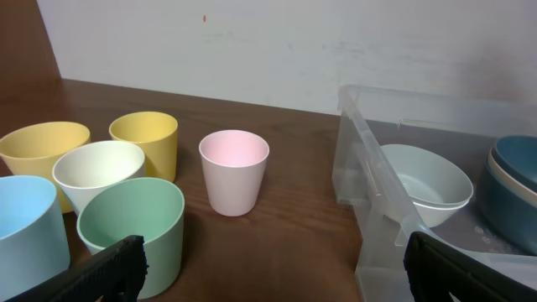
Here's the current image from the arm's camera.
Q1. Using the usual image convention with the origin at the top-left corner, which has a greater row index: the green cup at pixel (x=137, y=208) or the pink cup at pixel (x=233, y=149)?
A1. The green cup.

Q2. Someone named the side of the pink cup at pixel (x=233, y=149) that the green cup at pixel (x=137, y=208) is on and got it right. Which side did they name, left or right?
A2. Left.

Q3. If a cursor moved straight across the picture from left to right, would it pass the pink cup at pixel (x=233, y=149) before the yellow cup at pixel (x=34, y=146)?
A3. No.

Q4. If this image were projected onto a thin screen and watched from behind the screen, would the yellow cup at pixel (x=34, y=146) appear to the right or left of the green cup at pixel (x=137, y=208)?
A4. Right.

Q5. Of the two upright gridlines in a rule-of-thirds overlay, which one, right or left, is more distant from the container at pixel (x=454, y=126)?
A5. Left.

